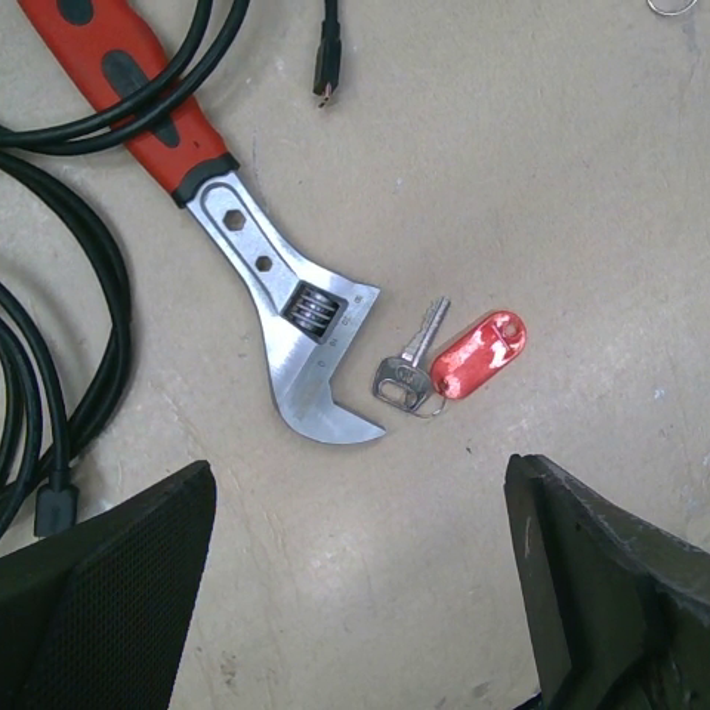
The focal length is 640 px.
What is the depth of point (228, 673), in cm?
28.0
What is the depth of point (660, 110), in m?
0.285
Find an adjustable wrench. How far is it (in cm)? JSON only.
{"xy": [314, 303], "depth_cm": 25.9}
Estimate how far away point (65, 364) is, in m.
0.259
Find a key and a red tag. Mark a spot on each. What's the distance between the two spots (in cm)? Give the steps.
Key: at (401, 380), depth ~ 27.7 cm
Red tag: at (488, 346), depth ~ 28.0 cm
Difference across the image ~ 4.1 cm
Depth difference = 28.0 - 27.7 = 0.3 cm
Straight-line distance = sqrt(difference across the image**2 + depth difference**2) = sqrt(4.1**2 + 0.3**2) = 4.1 cm
